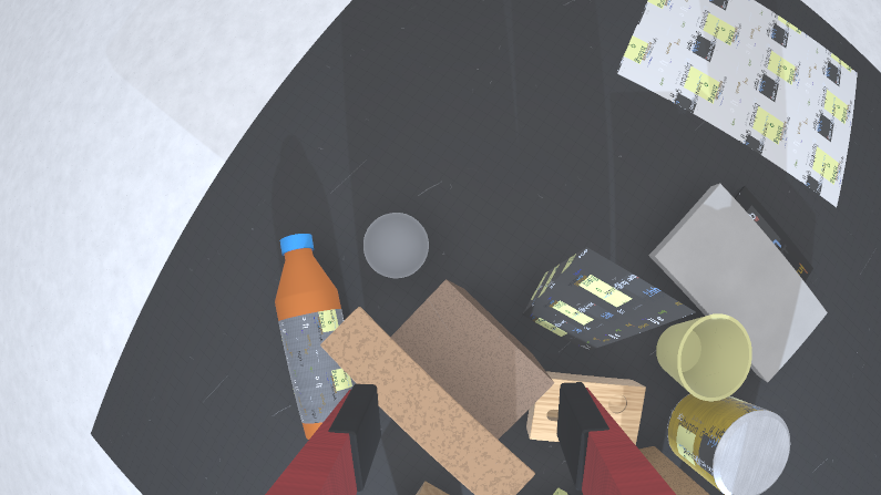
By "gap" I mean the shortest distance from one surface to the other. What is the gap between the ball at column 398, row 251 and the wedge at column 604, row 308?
0.097 m
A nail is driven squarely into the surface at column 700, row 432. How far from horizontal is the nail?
0°
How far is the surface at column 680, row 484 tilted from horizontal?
90°
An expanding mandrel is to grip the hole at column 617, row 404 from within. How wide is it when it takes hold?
0.017 m
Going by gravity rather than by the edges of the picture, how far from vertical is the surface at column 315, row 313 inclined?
58°
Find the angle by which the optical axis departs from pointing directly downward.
10°
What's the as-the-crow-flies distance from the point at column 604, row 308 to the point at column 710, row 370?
0.165 m
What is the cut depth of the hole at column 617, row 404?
0.003 m
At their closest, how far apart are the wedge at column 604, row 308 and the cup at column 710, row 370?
0.046 m
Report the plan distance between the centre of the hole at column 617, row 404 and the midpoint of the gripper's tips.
0.123 m
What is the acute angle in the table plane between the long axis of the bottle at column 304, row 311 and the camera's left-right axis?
77°
